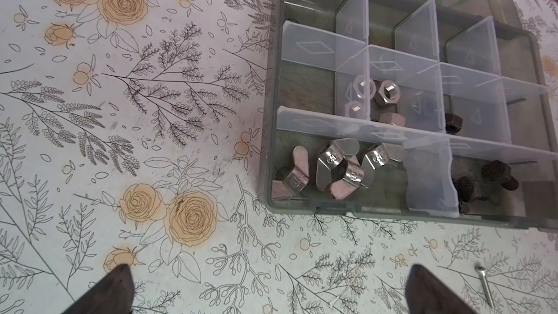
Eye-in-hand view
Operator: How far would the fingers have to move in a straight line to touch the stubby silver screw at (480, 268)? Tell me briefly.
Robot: It's 28.3cm.
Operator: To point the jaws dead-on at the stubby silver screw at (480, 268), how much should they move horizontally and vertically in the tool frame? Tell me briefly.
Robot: Shift 20.3cm to the right and 15.8cm down.
